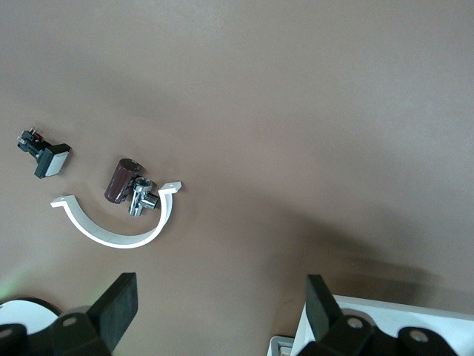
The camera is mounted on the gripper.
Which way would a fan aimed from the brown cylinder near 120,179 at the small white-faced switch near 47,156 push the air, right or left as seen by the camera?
left

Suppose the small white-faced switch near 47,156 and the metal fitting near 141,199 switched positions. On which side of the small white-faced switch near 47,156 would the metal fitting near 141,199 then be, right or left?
left

